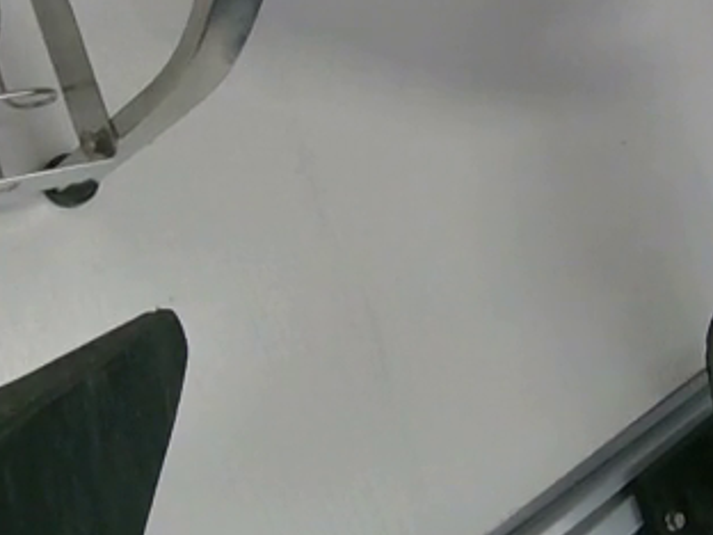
Query: What's the depth to the spot at pixel (x=99, y=117)? (Unit: cm)
Result: 34.7
Query: Can you tell me whether the spot at pixel (x=5, y=49) or the spot at pixel (x=663, y=339) is closer to the camera?
Result: spot at pixel (x=5, y=49)
Query: Tell me how far into the scene the spot at pixel (x=405, y=398) sits, measured from the camera. (Unit: cm)
Result: 49.5
Query: Would the spot at pixel (x=668, y=433) be more than 29cm from the camera in this shot?
Result: Yes.
Query: Are the camera and the spot at pixel (x=261, y=17) more than 70cm apart?
Result: No.
Query: Tell me the distance from the camera to the spot at pixel (x=396, y=291). (Unit: cm)
Result: 50.5
Query: How far is the spot at pixel (x=663, y=339) away from the spot at pixel (x=668, y=433)? (Unit: cm)
Result: 6.7
Query: Give an estimate of the distance between the spot at pixel (x=261, y=17) and the spot at pixel (x=99, y=117). (Unit: cm)
Result: 16.7
